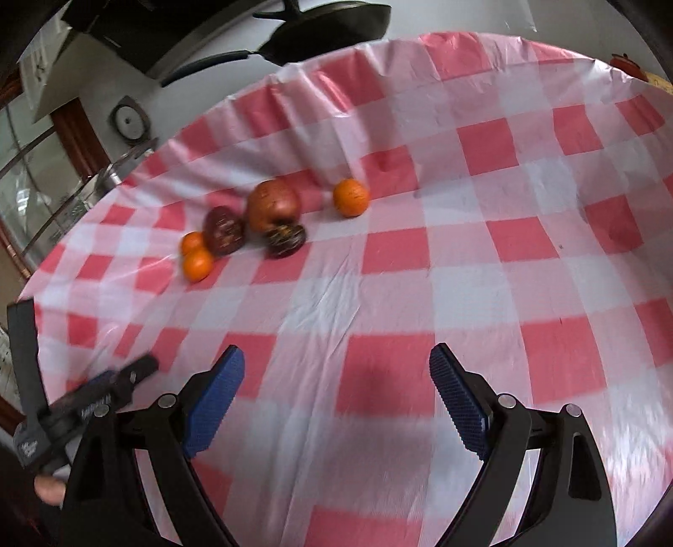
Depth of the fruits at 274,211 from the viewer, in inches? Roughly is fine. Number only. 10
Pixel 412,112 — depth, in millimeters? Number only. 209
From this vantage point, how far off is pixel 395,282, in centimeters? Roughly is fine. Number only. 19
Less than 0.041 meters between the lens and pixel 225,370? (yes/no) no
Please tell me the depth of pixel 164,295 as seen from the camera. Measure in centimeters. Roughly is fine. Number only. 30
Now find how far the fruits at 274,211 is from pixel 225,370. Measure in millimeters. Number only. 198
